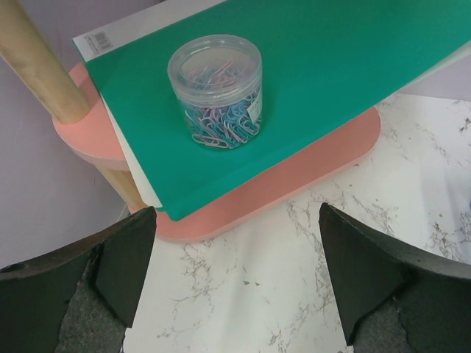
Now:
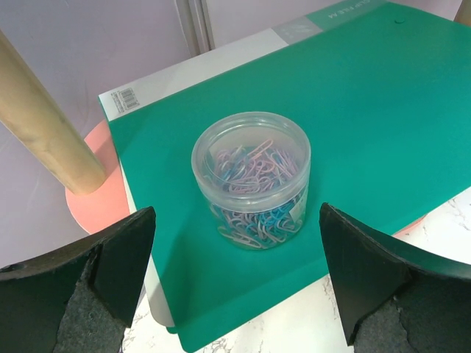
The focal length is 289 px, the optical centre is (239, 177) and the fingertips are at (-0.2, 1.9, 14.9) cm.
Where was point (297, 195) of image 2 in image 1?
[253, 93]
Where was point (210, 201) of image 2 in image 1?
[185, 104]
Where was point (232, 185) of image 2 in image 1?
[201, 87]
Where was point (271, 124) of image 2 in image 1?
[230, 45]
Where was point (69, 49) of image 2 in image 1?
out of view
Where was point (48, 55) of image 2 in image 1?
out of view
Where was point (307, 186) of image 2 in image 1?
[261, 88]
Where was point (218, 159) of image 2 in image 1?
[189, 75]
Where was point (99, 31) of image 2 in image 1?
out of view
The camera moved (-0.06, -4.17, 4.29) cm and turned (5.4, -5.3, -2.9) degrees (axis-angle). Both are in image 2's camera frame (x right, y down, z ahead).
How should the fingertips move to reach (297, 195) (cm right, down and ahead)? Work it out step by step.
Same point in image 1: (253, 93)
Lens distortion: small
Without the rotation = (253, 93) rotated by (-5.4, 5.3, 2.9) degrees = (283, 123)
Disparity in y = 123 − 195 = -72 px
Pixels from centre = 123 − 177 = -54 px
Depth = (focal length × move down − pixels from centre × move ahead) / disparity = (289 × (-4.17) − (-54) × 4.29) / (-72) = (-1205.13 − (-231.66)) / (-72) = -973.47 / (-72) = 13.5 cm
Right of the camera = (x − centre x) × depth / focal length = (297 − 239) × 13.5 / 289 = 2.7 cm
Down from the camera = (y − centre y) × depth / focal length = (195 − 177) × 13.5 / 289 = 0.8 cm
From the fingertips = (right, down, depth) − fingertips = (2.7, 0.8, 13.5) − (-0.2, 1.9, 14.9) = (2.9, -1.1, -1.4) cm
Between the fingers? maybe
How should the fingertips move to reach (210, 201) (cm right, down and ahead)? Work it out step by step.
Same point in image 1: (185, 104)
Lens distortion: small
Without the rotation = (185, 104) rotated by (-5.4, 5.3, 2.9) degrees = (216, 131)
Disparity in y = 131 − 201 = -70 px
Pixels from centre = 131 − 177 = -46 px
Depth = (focal length × move down − pixels from centre × move ahead) / disparity = (289 × (-4.17) − (-46) × 4.29) / (-70) = (-1205.13 − (-197.34)) / (-70) = -1007.79 / (-70) = 14.4 cm
Right of the camera = (x − centre x) × depth / focal length = (210 − 239) × 14.4 / 289 = -1.4 cm
Down from the camera = (y − centre y) × depth / focal length = (201 − 177) × 14.4 / 289 = 1.2 cm
From the fingertips = (right, down, depth) − fingertips = (-1.4, 1.2, 14.4) − (-0.2, 1.9, 14.9) = (-1.2, -0.7, -0.5) cm
Between the fingers? yes
